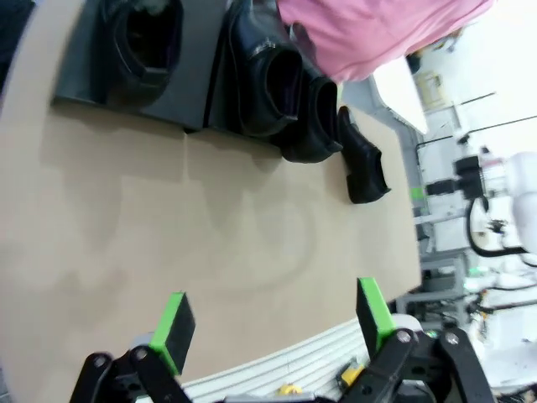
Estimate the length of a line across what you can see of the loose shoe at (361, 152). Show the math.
Actual size ~ 9.6 cm
Endpoints: (343, 157), (379, 149)
Apparent size = sqrt((379 - 343)**2 + (157 - 149)**2) = 37 px
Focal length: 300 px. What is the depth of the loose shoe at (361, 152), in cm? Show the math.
Depth = focal length * actual size / apparent size = 300 * 9.6 / 37 = 77.8 cm
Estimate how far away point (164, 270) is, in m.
0.404
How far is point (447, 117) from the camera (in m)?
3.710
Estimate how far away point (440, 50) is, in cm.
362.2
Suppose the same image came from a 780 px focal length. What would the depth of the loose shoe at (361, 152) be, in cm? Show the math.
Depth = focal length * actual size / apparent size = 780 * 9.6 / 37 = 202.4 cm
